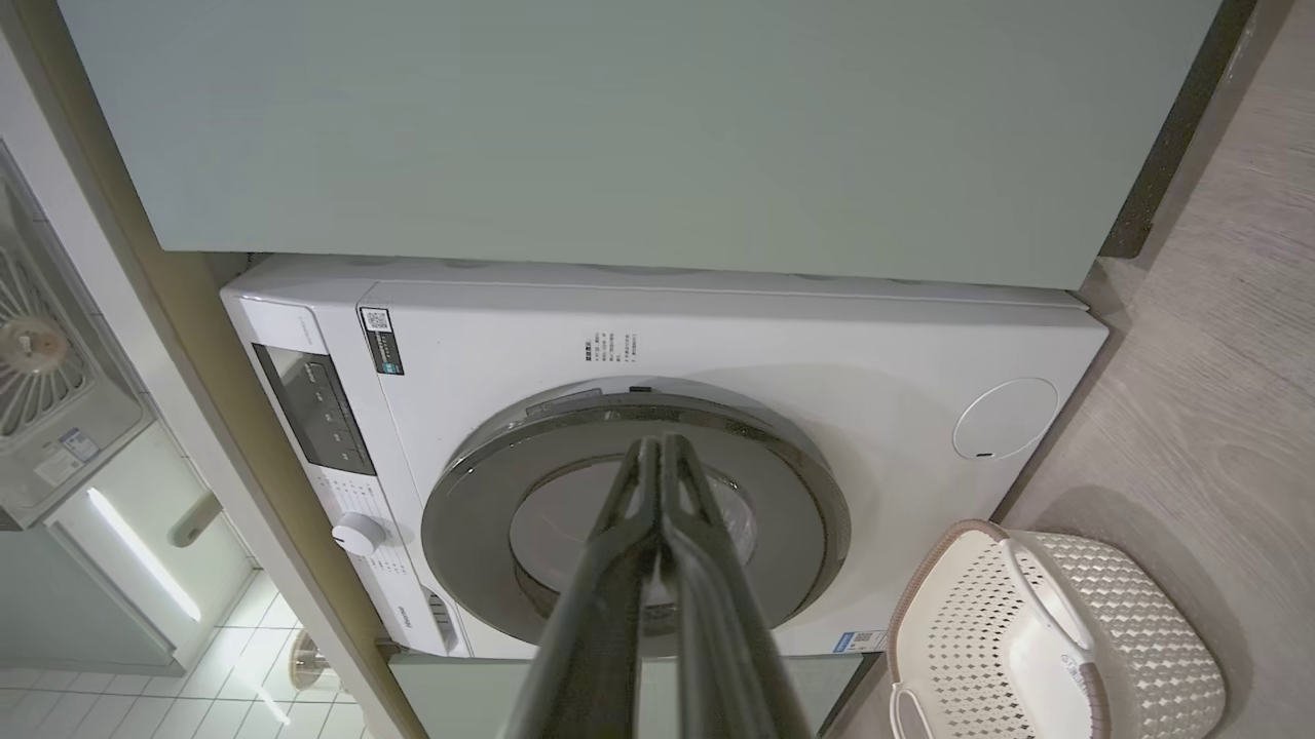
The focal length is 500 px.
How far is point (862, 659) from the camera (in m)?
0.838
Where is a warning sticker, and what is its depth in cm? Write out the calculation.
Position in the image: (609, 347)
Edge pixels: (584, 347), (639, 347)
Size in the image = 639 − 584 = 55 px
Real size ≈ 4.9 cm
Distance = focal length × real size / size in the image = 500 × 4.9 / 55 = 44.5 cm
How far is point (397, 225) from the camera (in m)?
0.385
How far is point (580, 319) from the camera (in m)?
0.426
